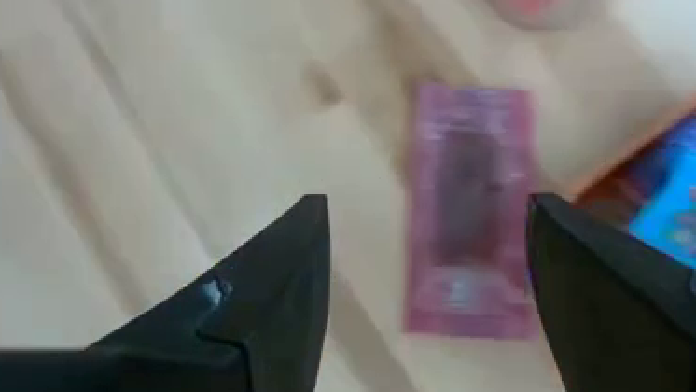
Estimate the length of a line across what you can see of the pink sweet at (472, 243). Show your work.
Physical size ~ 11.2 cm
Edges: (469, 336), (478, 86)
Apparent size = sqrt((478 - 469)**2 + (336 - 86)**2) = 250 px
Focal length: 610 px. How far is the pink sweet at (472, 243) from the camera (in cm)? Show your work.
Distance = focal length * physical size / apparent size = 610 * 11.2 / 250 = 27.3 cm
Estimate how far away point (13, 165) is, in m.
0.274
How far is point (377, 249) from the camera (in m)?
0.271
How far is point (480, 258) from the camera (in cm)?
26.8
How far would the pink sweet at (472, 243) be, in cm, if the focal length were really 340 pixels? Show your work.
Distance = focal length * physical size / apparent size = 340 * 11.2 / 250 = 15.2 cm
